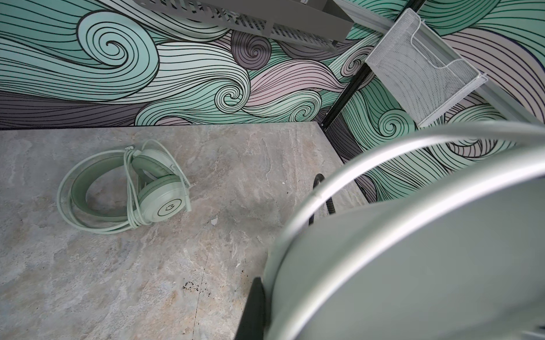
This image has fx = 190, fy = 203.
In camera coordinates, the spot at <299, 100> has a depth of 0.780 m.
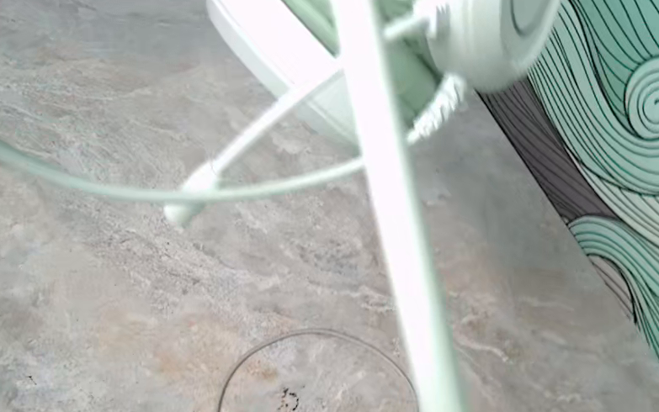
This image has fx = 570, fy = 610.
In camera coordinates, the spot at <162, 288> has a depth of 0.560 m.
